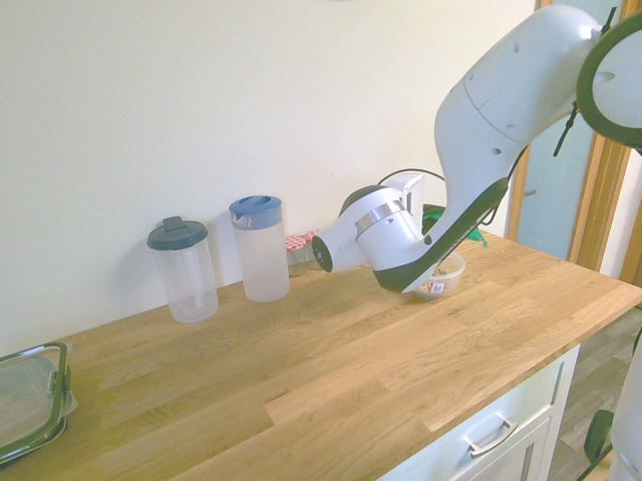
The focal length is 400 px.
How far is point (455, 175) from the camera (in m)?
0.483
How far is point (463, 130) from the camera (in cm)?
44.9
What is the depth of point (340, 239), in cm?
64.8
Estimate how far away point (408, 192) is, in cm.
76.3
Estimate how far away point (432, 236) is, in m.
0.546
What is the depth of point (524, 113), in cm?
40.8
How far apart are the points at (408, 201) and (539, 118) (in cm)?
36.7
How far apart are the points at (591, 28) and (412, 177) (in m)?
0.404
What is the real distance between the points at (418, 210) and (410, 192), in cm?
5.2
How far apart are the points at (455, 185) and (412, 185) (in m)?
0.270
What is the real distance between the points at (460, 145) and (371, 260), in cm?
23.4
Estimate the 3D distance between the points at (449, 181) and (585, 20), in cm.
20.1
